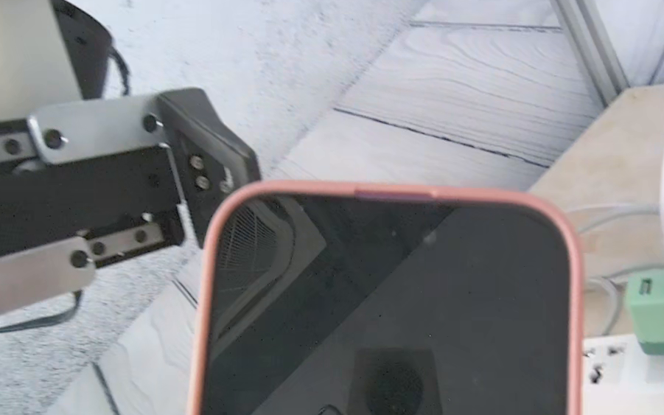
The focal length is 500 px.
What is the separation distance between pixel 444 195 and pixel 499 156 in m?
0.589

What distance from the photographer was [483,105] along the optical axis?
24.94 inches

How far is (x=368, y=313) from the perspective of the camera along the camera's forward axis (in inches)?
3.38

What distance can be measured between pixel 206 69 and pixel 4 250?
42.1cm

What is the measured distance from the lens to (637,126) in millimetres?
536

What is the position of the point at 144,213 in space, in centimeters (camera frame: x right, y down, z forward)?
(-7.3, 0.4, 20.6)

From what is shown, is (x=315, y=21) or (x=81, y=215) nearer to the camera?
(x=81, y=215)

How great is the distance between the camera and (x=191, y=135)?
0.667 feet

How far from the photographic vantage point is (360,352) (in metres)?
0.084

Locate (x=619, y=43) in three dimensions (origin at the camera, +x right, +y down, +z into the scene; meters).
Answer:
(0.365, -0.186, 0.648)

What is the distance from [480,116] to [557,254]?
0.578m

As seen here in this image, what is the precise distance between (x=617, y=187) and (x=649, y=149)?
0.166 feet

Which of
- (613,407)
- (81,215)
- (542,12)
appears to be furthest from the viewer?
(542,12)

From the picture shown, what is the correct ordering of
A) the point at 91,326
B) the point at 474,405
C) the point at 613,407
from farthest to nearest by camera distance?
the point at 91,326 > the point at 613,407 > the point at 474,405

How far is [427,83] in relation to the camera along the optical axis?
24.39 inches

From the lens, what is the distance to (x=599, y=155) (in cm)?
54.5

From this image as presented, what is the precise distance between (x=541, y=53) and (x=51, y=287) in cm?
61.7

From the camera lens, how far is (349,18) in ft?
1.976

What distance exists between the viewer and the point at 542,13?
0.639 meters

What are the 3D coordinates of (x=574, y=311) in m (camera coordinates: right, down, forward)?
(0.043, 0.017, 0.082)

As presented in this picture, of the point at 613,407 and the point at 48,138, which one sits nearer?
the point at 48,138

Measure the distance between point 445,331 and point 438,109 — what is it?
1.855 feet
